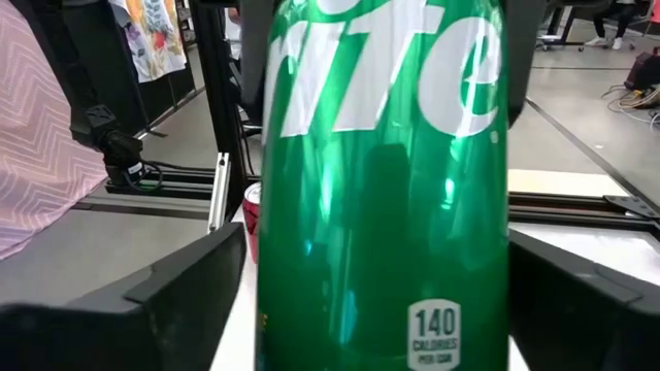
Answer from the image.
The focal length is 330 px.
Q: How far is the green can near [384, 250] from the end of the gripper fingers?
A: 4.0 centimeters
